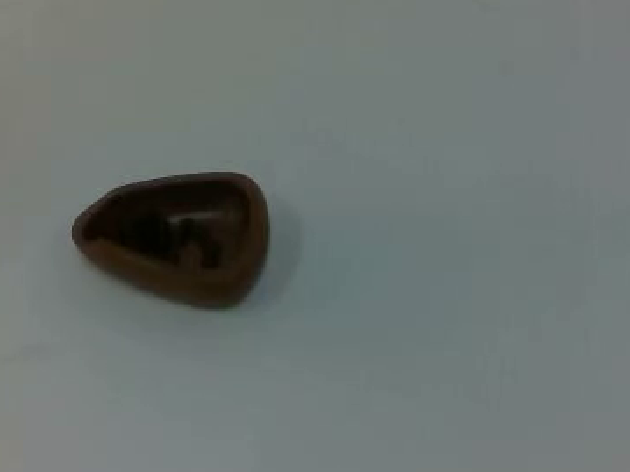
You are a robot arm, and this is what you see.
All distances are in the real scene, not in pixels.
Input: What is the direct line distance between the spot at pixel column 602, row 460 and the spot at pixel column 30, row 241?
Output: Roughly 0.288 metres.
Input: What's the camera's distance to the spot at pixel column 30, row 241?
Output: It's roughly 0.529 metres from the lens.
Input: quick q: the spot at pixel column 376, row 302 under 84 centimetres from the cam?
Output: Yes.
